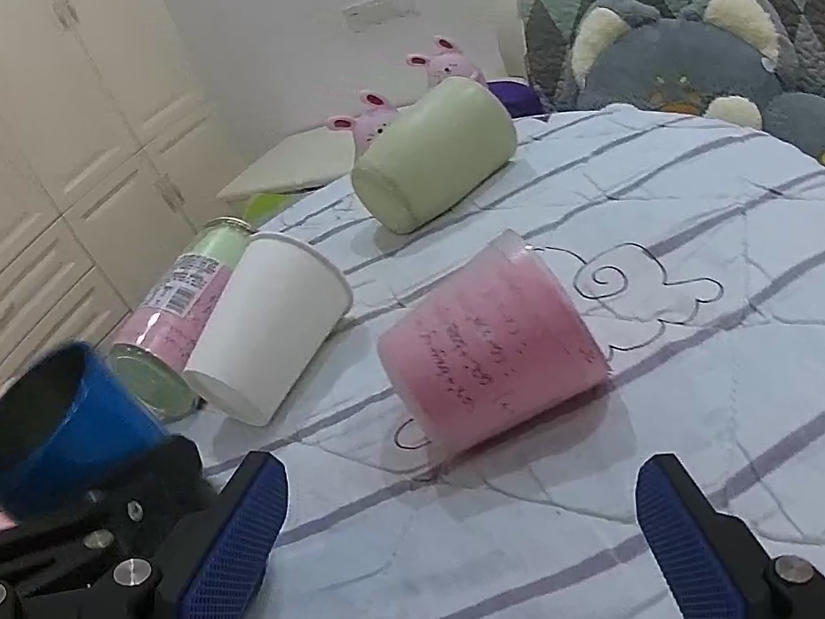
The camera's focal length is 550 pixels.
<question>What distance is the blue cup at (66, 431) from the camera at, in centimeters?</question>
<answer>It's about 12.3 centimeters away.</answer>
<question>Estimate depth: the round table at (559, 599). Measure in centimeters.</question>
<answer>It's 15.2 centimeters away.</answer>
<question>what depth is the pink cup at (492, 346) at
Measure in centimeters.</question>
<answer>The depth is 18.4 centimeters.</answer>
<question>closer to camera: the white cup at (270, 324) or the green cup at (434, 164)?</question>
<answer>The white cup, I think.</answer>
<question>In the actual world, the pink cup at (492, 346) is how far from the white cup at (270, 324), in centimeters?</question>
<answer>Just about 13.3 centimeters.</answer>
